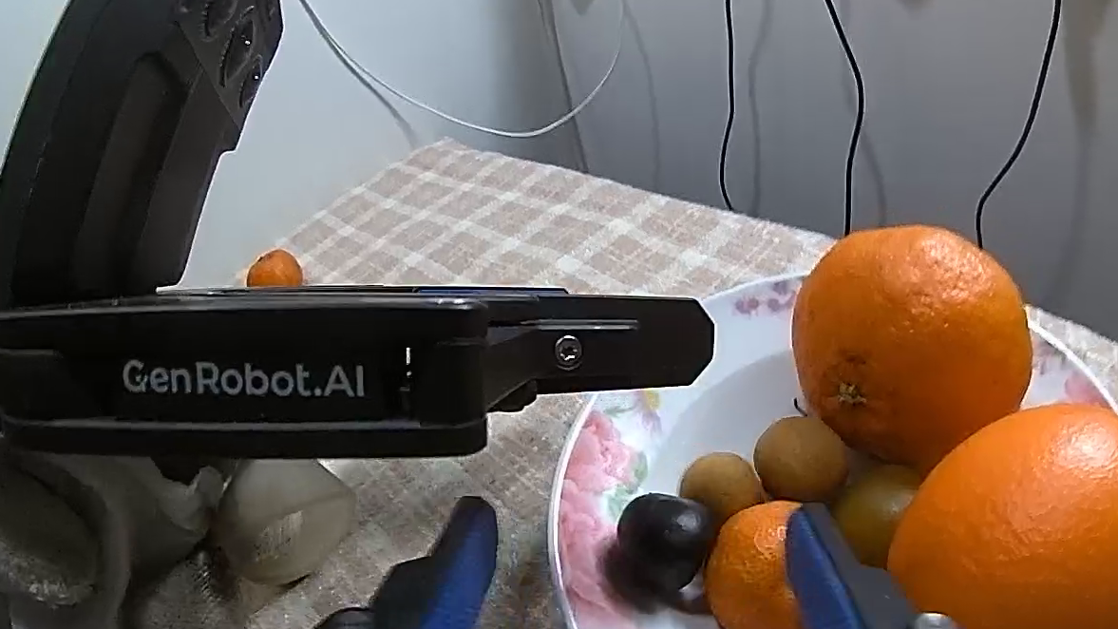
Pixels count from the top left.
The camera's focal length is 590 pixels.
Prompt: The small orange fruit at (751,600) would end up on which side, right or left, if the picture were turned through 360°?
Response: right

Prompt: Should the operator aim the camera further left or right to push the small orange fruit at (751,600) out of the frame sooner?
Response: left

